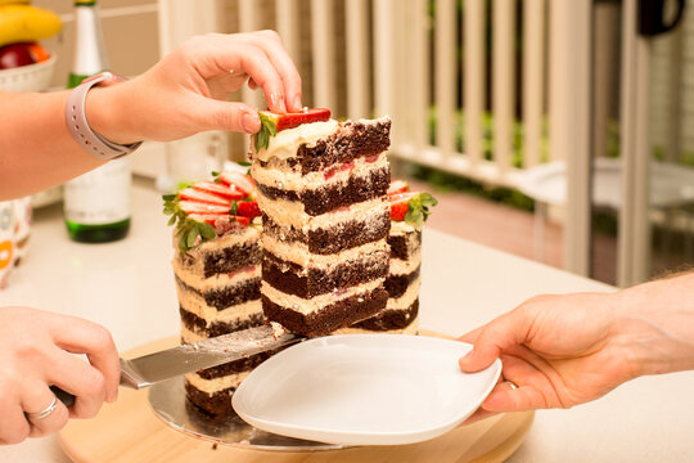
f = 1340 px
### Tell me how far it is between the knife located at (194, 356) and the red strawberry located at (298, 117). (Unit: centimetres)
18.4cm.

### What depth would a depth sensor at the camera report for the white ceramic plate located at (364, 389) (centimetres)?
99.9cm.

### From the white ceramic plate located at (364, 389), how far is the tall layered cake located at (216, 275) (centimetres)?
14.5cm.

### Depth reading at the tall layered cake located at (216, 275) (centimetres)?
103.4cm.

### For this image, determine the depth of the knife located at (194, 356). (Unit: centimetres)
94.3cm.

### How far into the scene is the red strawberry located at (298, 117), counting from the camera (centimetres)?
92.9cm.

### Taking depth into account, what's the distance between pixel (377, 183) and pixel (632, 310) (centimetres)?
20.4cm.

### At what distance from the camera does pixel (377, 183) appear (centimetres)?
96.9cm.

